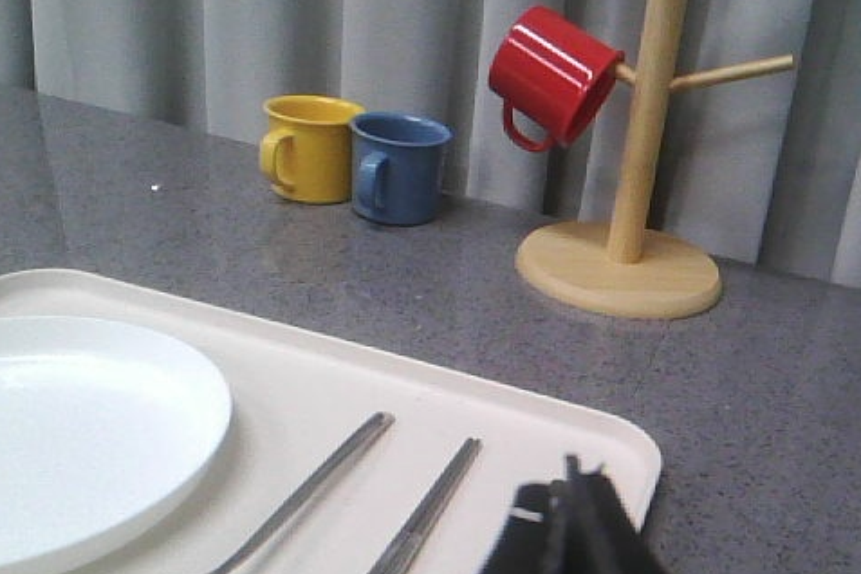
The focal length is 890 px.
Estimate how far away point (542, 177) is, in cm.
73.5
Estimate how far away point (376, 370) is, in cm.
46.3
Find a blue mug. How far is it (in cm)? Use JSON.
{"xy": [399, 148], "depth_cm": 63.6}
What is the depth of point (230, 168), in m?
0.725
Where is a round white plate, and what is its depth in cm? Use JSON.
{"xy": [107, 414], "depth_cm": 40.2}
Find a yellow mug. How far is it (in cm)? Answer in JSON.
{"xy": [307, 145], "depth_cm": 66.6}
